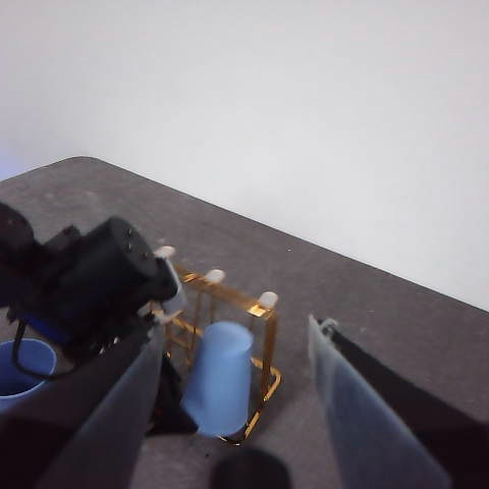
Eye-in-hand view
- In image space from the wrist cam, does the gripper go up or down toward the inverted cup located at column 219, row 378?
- It has to go down to point at the inverted cup located at column 219, row 378.
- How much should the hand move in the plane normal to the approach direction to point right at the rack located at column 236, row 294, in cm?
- To center the rack located at column 236, row 294 on the tool axis, the gripper moves 0.9 cm to the left and 17.5 cm down.
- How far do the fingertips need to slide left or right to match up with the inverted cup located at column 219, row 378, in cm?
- I'd say 2.7 cm to the left.
